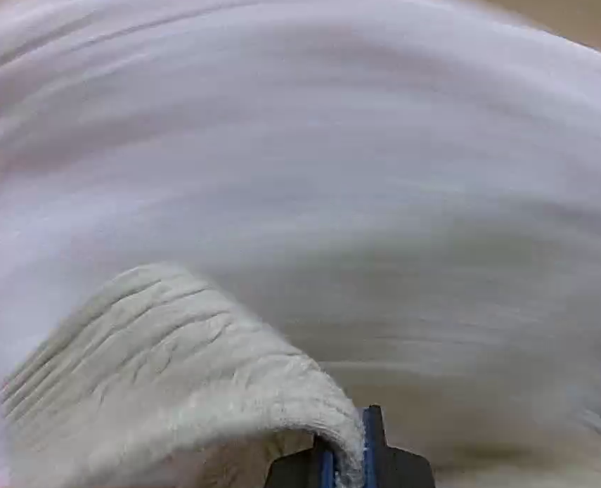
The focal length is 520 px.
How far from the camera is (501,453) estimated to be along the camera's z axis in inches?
12.61

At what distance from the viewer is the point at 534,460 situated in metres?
0.325

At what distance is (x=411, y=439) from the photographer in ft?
0.987

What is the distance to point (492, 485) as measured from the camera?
1.023 ft
